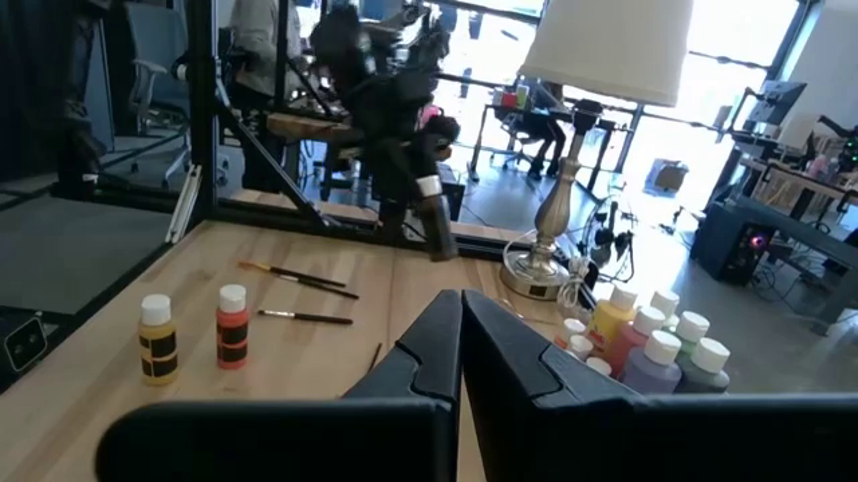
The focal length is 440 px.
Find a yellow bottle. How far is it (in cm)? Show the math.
Position in the image: (614, 309)
Endpoints: (590, 340), (632, 290)
Apparent span = sqrt((632 - 590)**2 + (340 - 290)**2) = 65 px
Real span ~ 7.5 cm
Distance from the camera = focal length * real span / apparent span = 440 * 7.5 / 65 = 50.8 cm
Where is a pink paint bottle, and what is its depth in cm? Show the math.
Position in the image: (636, 332)
Endpoints: (609, 363), (656, 309)
Apparent span = sqrt((656 - 609)**2 + (363 - 309)**2) = 72 px
Real span ~ 7.7 cm
Distance from the camera = focal length * real span / apparent span = 440 * 7.7 / 72 = 47.1 cm
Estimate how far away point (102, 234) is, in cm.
226.4
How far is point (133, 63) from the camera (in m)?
2.791
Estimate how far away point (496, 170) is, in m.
4.747
